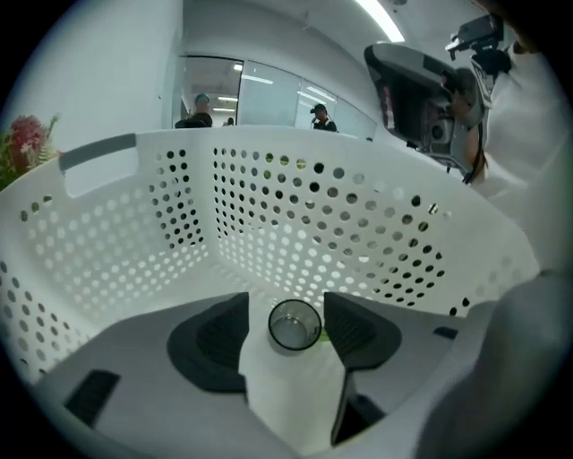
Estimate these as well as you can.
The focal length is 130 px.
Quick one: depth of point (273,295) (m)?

0.198 m

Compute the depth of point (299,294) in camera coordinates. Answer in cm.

17.2 cm

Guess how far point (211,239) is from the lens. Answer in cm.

20.9 cm

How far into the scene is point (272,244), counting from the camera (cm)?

15.7 cm

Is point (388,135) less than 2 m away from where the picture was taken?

Nope

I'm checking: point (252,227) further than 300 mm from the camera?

Nope

